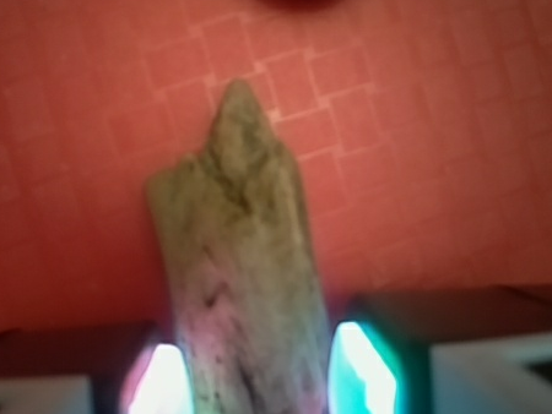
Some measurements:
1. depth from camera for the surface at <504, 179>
roughly 6.9 cm
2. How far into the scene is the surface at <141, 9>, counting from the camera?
roughly 6.0 cm
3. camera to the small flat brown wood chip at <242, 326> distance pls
roughly 5.3 cm
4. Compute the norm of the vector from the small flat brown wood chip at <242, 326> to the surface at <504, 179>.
roughly 5.1 cm
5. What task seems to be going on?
Grasping a flat brown piece
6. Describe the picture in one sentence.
A flat, brownish piece that looks like wood, with a pointed end, lies between two gripper fingers over a red surface with a faint brick-like pattern.
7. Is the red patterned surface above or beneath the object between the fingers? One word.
Beneath
